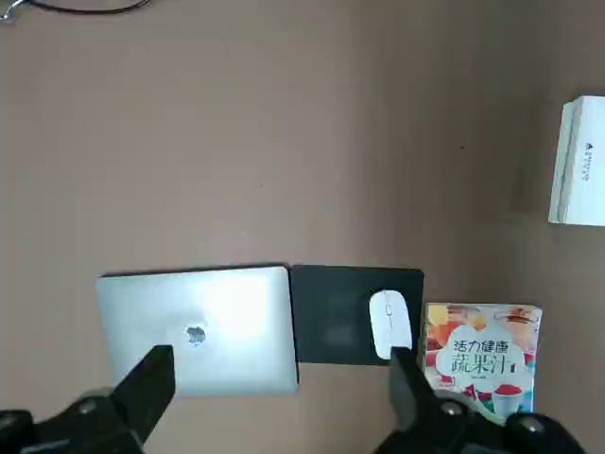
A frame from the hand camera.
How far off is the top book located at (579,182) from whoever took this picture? 495 mm
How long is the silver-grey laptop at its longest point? 304 mm
